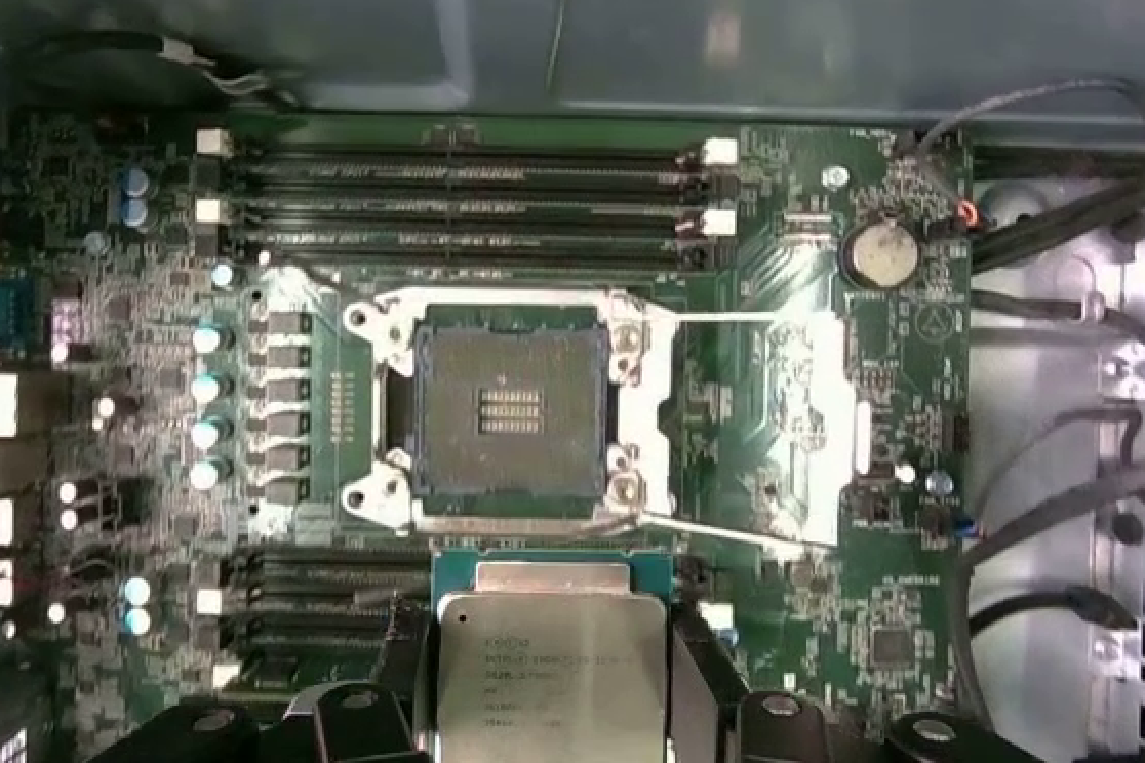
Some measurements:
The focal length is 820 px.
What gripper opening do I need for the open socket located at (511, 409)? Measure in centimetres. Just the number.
8.6

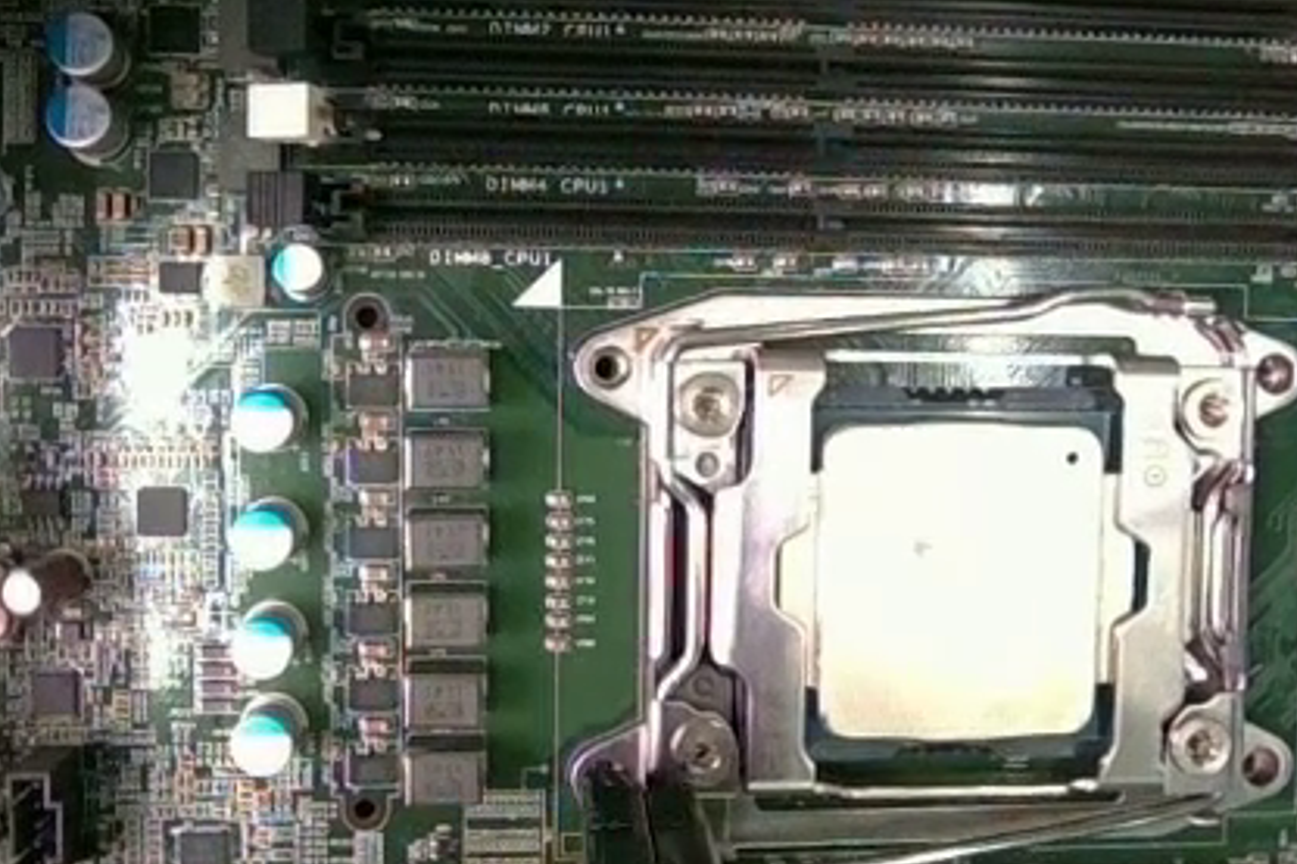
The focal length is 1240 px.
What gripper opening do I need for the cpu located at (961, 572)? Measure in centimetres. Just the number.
4.0

